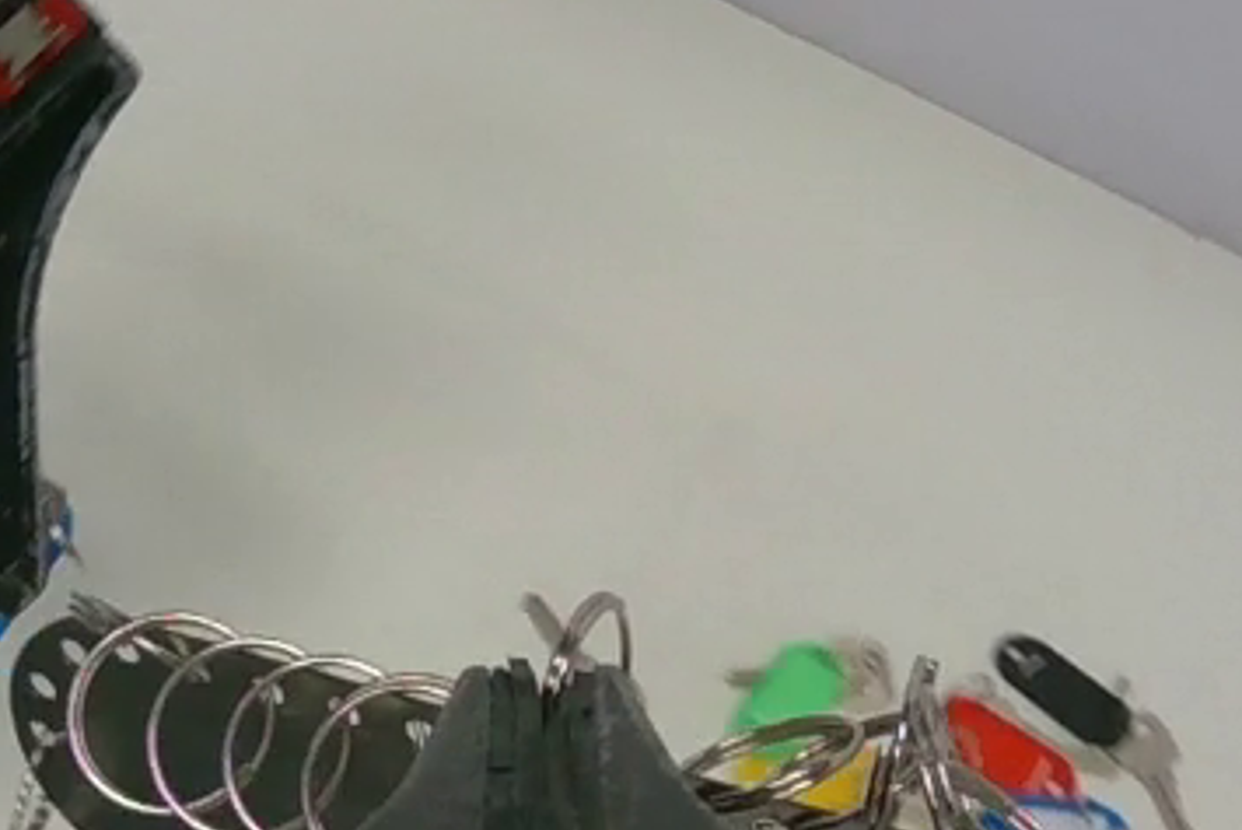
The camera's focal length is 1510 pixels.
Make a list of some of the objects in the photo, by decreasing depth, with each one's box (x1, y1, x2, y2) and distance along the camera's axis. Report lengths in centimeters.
1. green key: [728, 641, 850, 735]; 45.7 cm
2. red key: [945, 693, 1081, 798]; 45.4 cm
3. silver metal ring: [679, 714, 868, 812]; 44.6 cm

